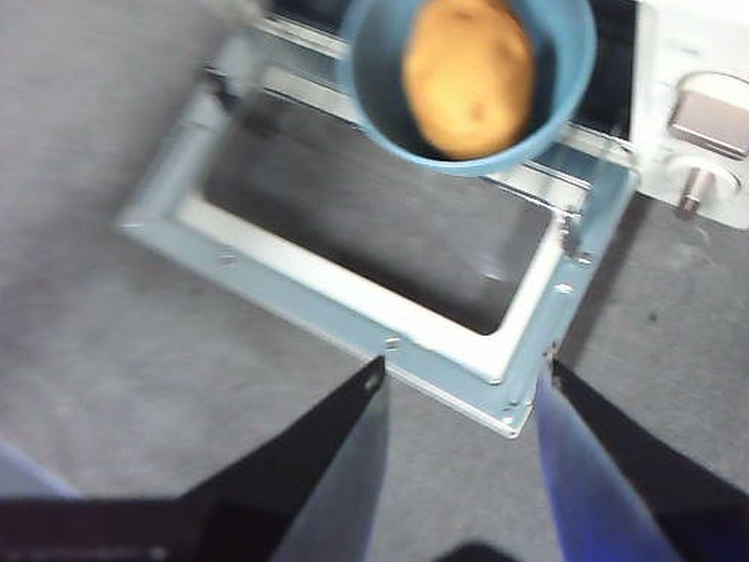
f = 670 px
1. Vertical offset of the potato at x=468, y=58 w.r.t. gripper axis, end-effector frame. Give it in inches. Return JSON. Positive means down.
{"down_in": -1.6}
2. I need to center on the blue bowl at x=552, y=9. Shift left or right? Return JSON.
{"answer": "right"}
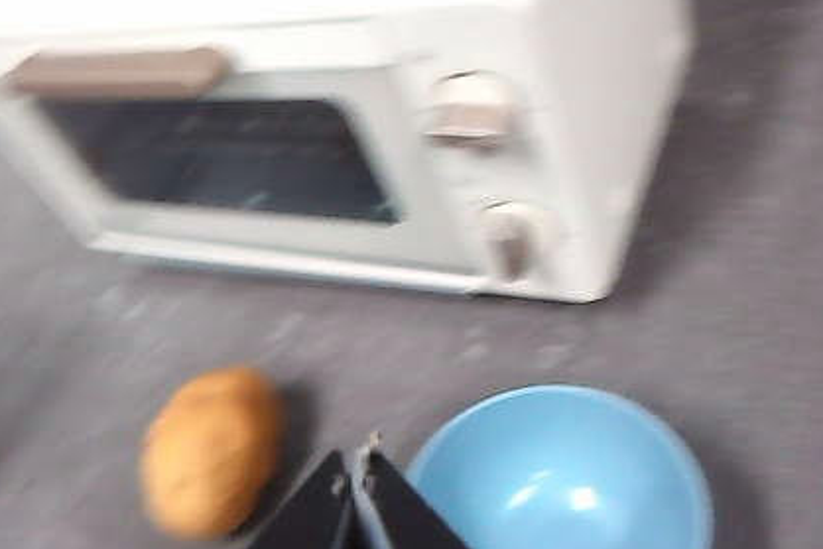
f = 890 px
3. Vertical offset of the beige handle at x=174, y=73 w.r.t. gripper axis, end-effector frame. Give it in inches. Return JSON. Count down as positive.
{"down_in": -0.9}
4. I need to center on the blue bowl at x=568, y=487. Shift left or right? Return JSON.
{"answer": "right"}
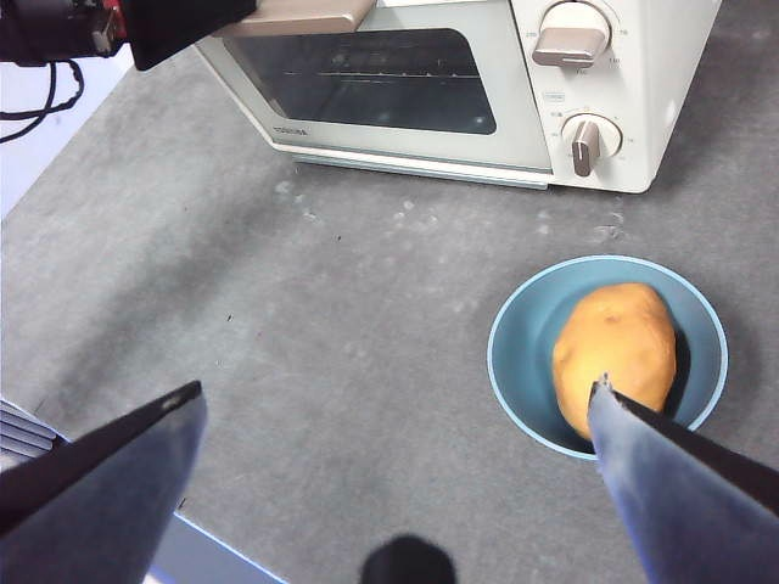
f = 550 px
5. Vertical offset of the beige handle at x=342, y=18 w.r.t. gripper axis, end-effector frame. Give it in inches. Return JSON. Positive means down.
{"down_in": -4.1}
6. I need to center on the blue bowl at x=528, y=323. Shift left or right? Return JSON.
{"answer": "right"}
